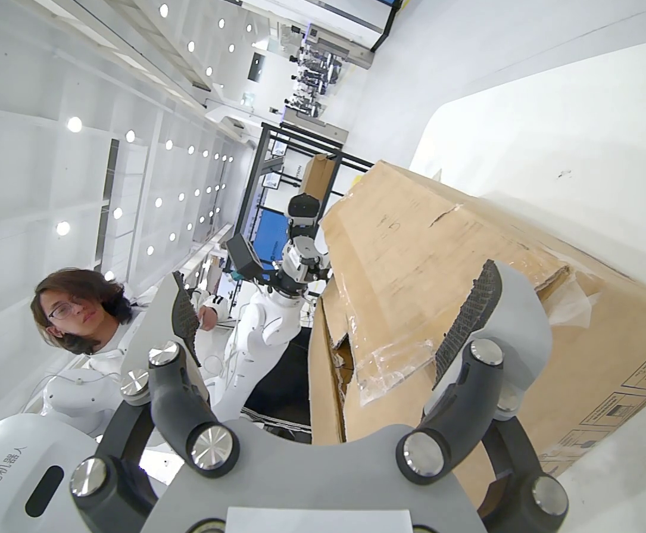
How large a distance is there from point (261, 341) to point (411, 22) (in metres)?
3.755

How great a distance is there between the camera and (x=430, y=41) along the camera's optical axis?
226.3 cm

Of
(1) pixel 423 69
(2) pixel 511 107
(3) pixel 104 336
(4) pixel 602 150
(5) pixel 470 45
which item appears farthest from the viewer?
(1) pixel 423 69

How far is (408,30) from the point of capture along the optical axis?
286.8 centimetres

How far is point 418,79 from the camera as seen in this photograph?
233.9cm

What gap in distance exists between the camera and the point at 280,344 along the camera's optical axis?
0.560m

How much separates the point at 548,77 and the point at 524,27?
56.38 inches

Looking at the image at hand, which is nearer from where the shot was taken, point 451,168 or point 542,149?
point 542,149

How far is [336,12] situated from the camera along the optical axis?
11.378ft

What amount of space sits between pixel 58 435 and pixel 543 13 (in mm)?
2058

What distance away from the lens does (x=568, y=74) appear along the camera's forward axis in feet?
0.966

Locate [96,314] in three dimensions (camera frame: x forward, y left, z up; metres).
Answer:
(0.734, 0.594, -0.126)

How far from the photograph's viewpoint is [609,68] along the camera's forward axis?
0.247m

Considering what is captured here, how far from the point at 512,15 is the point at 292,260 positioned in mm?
1864

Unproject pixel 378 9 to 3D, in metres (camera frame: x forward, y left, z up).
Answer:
(3.527, -0.732, 3.463)

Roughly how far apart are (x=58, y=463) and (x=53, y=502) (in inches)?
1.98

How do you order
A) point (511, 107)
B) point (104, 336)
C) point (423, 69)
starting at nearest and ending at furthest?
point (511, 107)
point (104, 336)
point (423, 69)

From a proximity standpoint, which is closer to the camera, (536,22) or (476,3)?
(536,22)

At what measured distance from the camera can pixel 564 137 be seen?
11.37 inches

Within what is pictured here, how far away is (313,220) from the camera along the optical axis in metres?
0.472

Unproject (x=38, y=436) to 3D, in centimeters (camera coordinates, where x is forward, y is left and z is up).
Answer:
(38.0, 40.1, -24.0)

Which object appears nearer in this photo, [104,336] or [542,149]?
[542,149]

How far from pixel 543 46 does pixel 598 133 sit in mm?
1349
